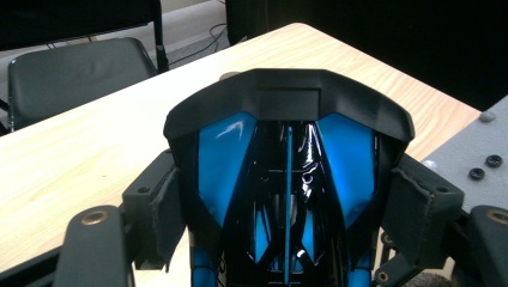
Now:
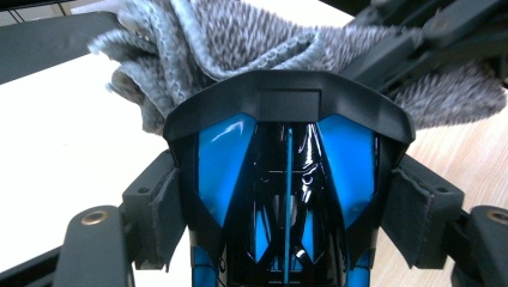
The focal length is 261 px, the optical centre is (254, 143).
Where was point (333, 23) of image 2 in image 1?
[345, 58]
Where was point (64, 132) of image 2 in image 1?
[104, 163]
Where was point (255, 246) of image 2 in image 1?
moved
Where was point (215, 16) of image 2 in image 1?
hidden
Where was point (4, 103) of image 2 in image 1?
[52, 136]
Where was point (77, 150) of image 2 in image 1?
[116, 181]
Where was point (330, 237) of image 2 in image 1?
moved
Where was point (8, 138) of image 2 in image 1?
[57, 168]
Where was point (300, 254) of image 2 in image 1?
moved
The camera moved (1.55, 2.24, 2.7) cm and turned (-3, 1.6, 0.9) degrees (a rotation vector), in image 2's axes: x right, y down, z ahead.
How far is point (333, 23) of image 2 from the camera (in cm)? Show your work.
Match in image 1: (345, 58)
Lens distortion: small
With the camera's turn undone = (345, 58) rotated by (3, -1.6, -0.9) degrees = (337, 42)
Parallax in y = 42 - 23 = 19 px
Pixels from centre = 42 - 143 = -101 px
Depth = (focal length * move down - pixels from centre * move ahead) / parallax = (261 * 2.24 - (-101) * 2.7) / 19 = (584.64 - (-272.7)) / 19 = 857.34 / 19 = 45.1 cm
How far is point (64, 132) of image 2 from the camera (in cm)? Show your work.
Match in image 1: (104, 163)
Lens distortion: small
With the camera's turn undone = (104, 163) rotated by (3, -1.6, -0.9) degrees = (95, 152)
Parallax in x = 95 - 64 = 31 px
Pixels from centre = 95 - 254 = -159 px
Depth = (focal length * move right - pixels from centre * move ahead) / parallax = (261 * 1.55 - (-159) * 2.7) / 31 = (404.55 - (-429.3)) / 31 = 833.85 / 31 = 26.9 cm
